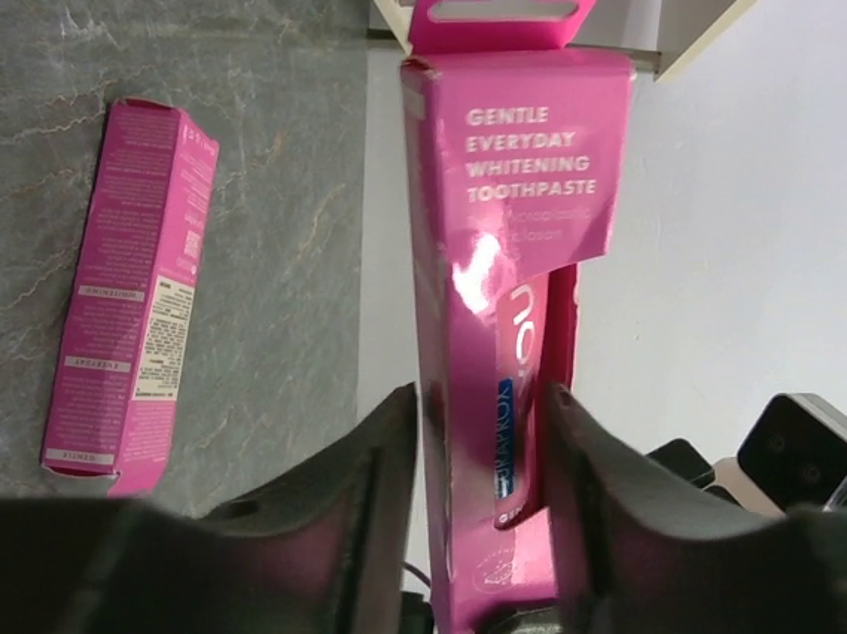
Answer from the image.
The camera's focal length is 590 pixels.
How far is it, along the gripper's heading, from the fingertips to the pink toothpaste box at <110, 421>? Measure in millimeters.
Approximately 39 mm.
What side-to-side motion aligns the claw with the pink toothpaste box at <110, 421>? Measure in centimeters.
15 cm left, more or less.
